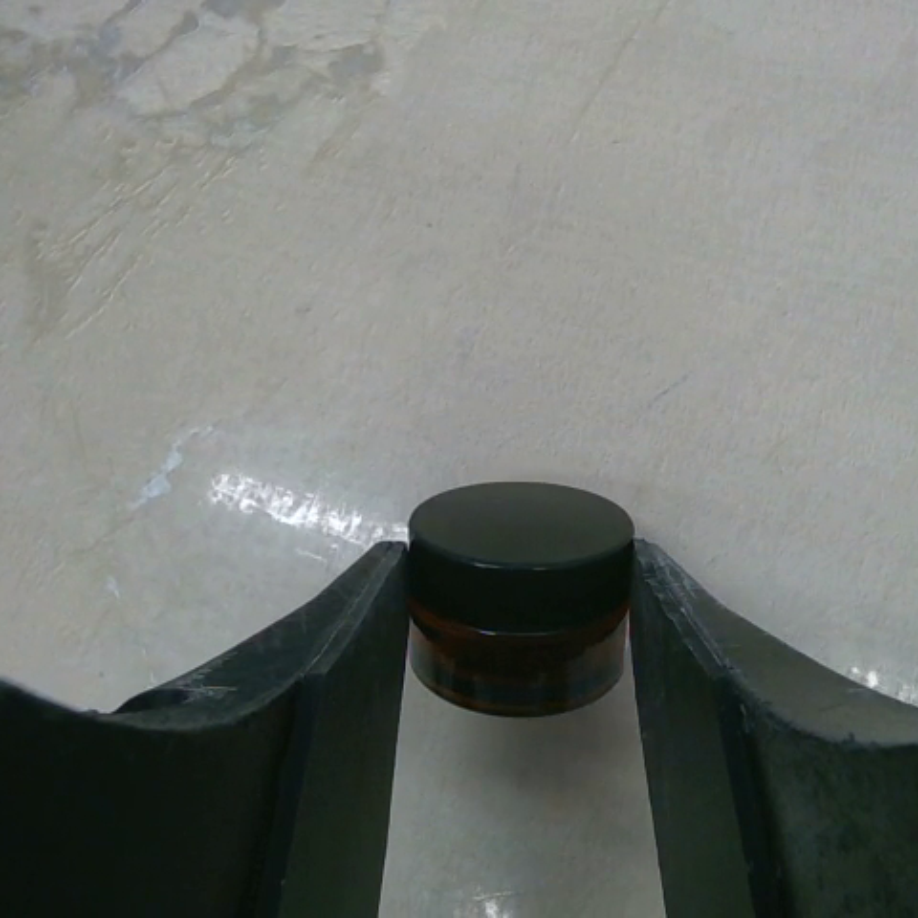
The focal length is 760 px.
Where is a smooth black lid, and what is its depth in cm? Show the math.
Location: (519, 532)
Edge pixels: (410, 557), (632, 557)
Size in the image = 632 - 410 = 222 px
Real size ~ 4.1 cm
Depth = focal length * real size / size in the image = 760 * 4.1 / 222 = 14.0 cm
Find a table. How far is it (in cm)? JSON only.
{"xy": [762, 230], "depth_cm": 19.7}
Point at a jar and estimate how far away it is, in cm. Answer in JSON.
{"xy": [519, 660], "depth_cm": 13.0}
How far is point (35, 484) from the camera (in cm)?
19.8
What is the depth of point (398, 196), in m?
0.206
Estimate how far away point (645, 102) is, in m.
0.206
